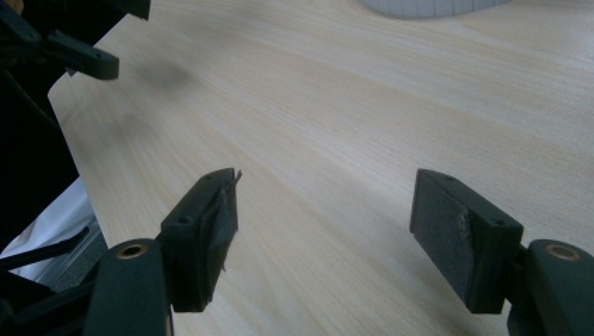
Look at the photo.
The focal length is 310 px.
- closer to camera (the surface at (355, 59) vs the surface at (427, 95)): The surface at (427, 95).
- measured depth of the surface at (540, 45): 150 mm.
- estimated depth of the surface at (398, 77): 178 mm.
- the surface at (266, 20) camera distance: 272 mm.
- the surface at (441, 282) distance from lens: 119 mm.
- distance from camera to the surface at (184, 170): 218 mm.
